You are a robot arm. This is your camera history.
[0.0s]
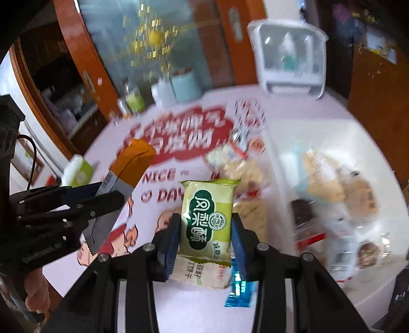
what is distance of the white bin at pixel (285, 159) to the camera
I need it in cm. 30.5
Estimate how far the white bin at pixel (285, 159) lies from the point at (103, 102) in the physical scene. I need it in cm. 95.3
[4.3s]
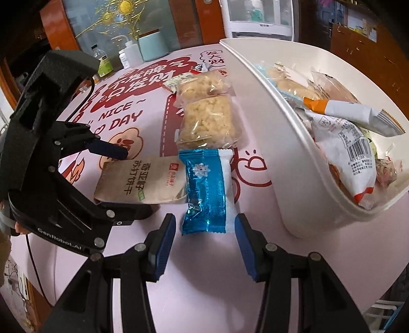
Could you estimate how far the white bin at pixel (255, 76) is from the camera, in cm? 10.1
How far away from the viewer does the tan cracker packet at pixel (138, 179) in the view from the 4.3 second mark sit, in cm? 15.4
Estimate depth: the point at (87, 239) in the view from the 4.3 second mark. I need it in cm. 7.4
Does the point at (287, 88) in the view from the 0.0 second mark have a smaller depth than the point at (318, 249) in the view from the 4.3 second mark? no
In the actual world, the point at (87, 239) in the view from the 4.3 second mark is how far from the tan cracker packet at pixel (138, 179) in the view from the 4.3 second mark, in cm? 8.8
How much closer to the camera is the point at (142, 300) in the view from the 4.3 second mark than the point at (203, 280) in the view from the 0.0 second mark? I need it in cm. 15.2
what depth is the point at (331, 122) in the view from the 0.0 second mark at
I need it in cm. 23.2
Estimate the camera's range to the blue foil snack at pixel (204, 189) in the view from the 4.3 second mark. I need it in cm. 12.7
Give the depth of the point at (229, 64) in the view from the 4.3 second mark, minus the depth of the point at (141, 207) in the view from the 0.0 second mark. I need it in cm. -13.6
